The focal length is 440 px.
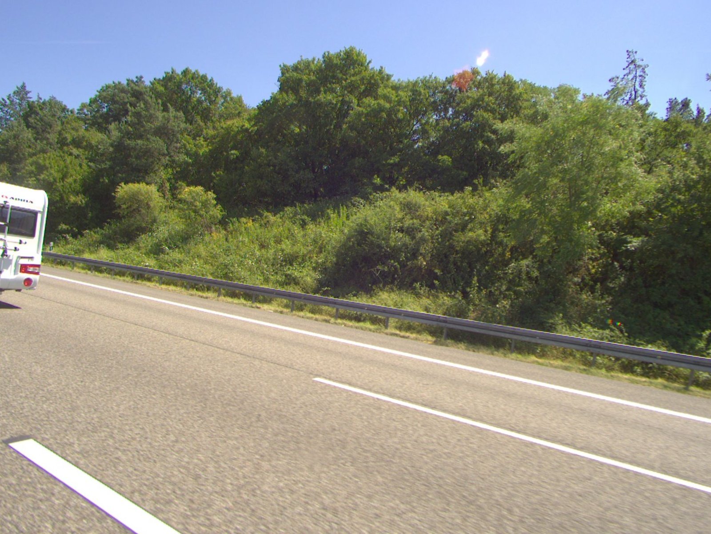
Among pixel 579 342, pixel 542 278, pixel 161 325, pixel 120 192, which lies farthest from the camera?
pixel 120 192

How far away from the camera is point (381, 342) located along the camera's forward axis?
37.6 feet

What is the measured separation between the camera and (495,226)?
735 inches

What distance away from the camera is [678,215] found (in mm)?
14916

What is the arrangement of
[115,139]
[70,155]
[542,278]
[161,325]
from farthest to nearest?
[70,155] → [115,139] → [542,278] → [161,325]

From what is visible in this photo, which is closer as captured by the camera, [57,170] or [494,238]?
[494,238]

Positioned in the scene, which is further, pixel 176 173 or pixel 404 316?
pixel 176 173

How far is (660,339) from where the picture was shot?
1321cm

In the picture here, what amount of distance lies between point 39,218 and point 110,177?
2785 centimetres

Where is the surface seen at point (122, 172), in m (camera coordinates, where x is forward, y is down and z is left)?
(34.70, -7.19, 18.44)

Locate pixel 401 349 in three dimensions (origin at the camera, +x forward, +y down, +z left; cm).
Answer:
(1062, 192, -112)

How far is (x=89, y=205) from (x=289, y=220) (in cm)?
1810

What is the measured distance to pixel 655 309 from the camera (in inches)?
557

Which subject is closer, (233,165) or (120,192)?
(120,192)

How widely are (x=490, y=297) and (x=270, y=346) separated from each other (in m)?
11.0

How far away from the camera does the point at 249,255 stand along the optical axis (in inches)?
893

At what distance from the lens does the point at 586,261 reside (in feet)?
54.3

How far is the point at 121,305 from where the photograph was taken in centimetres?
1211

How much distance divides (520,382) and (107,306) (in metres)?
10.2

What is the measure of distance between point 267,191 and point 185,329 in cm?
2148

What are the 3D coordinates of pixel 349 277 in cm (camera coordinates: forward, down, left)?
(1974, 48, 29)

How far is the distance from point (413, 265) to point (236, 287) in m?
7.42

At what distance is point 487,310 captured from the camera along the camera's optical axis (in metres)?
15.0
